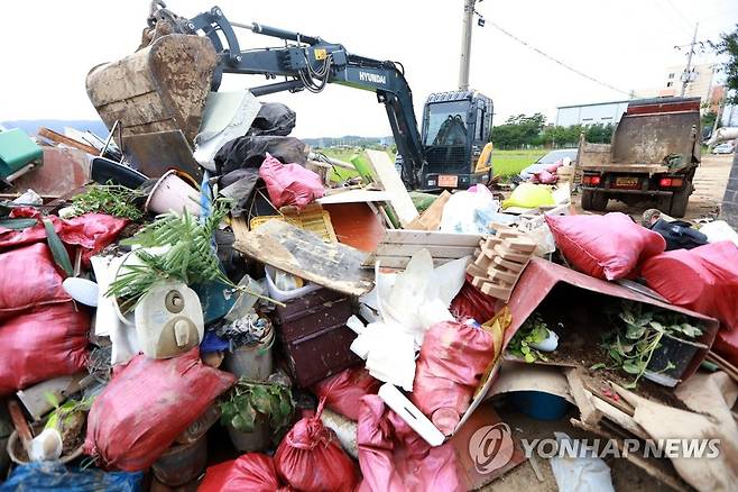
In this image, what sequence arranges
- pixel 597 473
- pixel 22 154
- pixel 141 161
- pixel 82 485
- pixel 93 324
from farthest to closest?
pixel 141 161 → pixel 22 154 → pixel 93 324 → pixel 597 473 → pixel 82 485

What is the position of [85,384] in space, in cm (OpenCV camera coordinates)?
(-141, 69, 176)

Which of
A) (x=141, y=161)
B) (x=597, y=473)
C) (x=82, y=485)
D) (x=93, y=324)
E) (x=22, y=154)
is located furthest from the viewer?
(x=141, y=161)

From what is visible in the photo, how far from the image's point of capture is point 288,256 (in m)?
2.16

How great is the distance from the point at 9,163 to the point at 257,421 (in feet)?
10.2

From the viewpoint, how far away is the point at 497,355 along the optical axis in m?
1.74

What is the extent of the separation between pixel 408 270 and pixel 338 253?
0.50m

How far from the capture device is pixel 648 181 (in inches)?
226

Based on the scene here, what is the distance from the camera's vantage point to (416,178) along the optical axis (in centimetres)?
704

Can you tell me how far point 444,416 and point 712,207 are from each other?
311 inches

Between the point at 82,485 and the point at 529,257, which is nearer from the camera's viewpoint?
the point at 82,485

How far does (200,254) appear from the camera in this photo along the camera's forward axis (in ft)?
5.64

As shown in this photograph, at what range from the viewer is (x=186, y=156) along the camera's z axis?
11.0 ft

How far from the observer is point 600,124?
35.8m

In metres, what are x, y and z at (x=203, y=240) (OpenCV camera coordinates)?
(-0.83, -0.03, 1.76)

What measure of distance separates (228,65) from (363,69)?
202 centimetres

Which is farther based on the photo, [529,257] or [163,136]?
[163,136]

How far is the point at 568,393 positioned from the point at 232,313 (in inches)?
67.0

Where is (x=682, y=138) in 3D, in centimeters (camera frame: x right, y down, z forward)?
(524, -179, 590)

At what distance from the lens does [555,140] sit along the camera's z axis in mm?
32250

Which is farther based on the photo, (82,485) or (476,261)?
(476,261)

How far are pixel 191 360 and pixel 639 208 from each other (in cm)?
770

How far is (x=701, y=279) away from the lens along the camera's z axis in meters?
1.66
